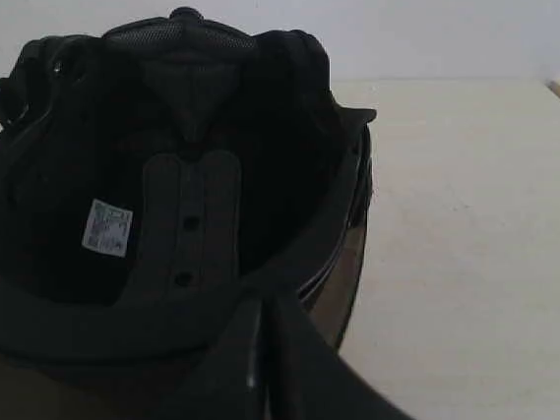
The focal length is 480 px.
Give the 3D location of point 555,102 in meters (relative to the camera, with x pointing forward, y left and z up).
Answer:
(0.638, -0.356, 0.139)

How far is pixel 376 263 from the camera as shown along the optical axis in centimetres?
38.7

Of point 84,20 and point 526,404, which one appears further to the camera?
point 84,20

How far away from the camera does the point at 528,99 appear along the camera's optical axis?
644 mm

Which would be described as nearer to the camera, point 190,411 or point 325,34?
point 190,411

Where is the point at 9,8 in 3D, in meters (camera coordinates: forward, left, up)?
(0.595, 0.339, 0.253)

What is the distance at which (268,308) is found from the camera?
0.104 meters

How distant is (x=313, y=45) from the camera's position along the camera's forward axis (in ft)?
0.973

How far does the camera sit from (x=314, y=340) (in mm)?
91

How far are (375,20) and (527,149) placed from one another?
0.239 m

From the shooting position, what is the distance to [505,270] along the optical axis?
15.20 inches

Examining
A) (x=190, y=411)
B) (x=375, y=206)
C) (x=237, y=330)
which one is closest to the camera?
(x=190, y=411)

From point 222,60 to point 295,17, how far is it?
12.55 inches

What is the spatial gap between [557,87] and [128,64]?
596 mm

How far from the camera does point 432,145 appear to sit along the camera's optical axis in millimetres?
541

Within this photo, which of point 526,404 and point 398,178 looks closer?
point 526,404

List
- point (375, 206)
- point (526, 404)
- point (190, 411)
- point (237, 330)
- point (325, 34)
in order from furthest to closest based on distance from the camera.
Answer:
point (325, 34) > point (375, 206) > point (526, 404) > point (237, 330) > point (190, 411)

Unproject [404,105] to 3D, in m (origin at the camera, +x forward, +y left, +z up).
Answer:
(0.620, -0.158, 0.133)

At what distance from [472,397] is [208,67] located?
268mm

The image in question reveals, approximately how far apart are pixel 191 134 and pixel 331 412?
0.316 meters

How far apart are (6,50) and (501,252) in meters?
0.635

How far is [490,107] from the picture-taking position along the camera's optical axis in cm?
62.2

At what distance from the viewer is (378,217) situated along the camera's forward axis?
0.434 metres
